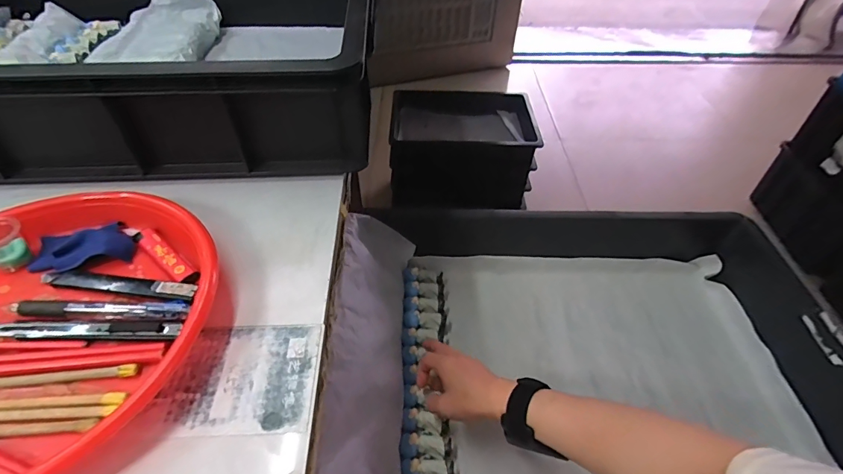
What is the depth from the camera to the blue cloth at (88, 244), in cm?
37.0
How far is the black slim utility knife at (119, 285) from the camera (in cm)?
34.2
